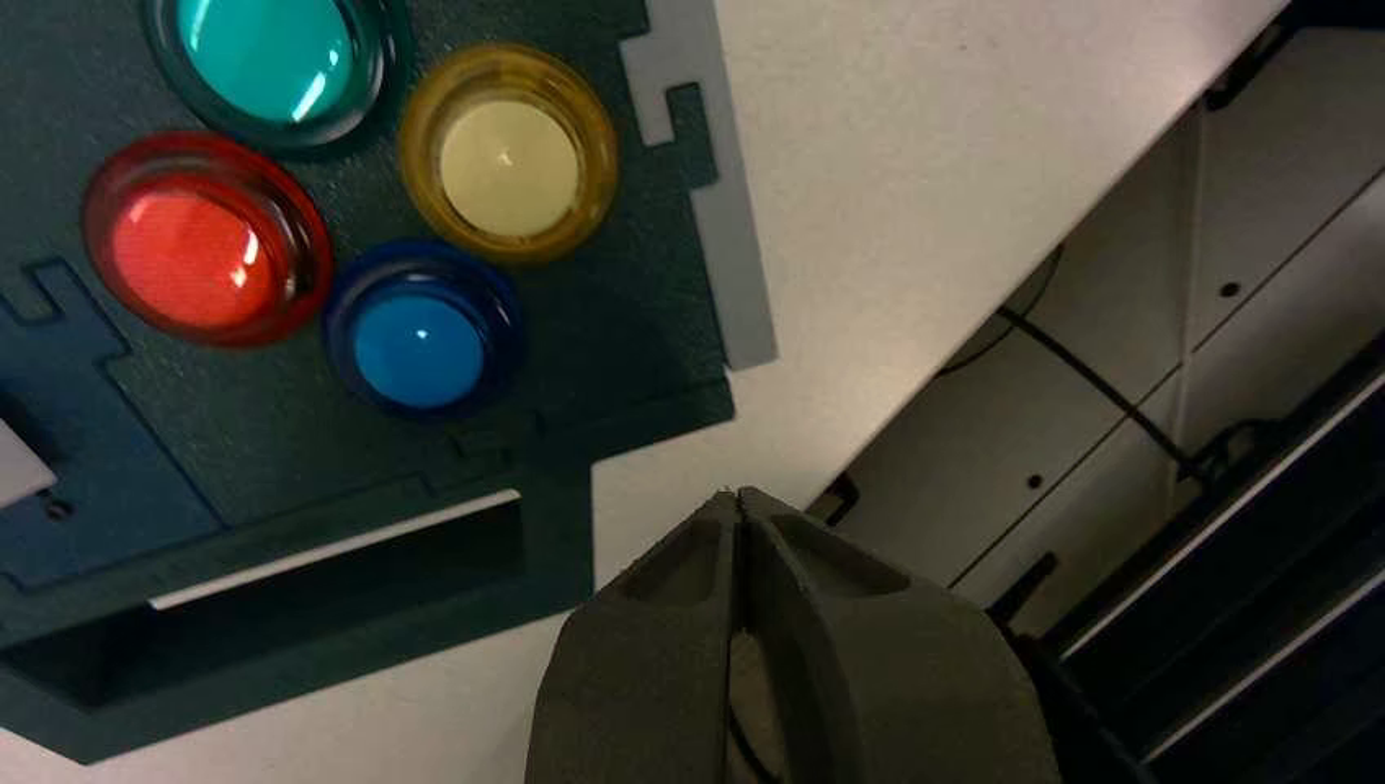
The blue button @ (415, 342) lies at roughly 0.115 m from the camera.
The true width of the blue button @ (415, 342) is 0.021 m.
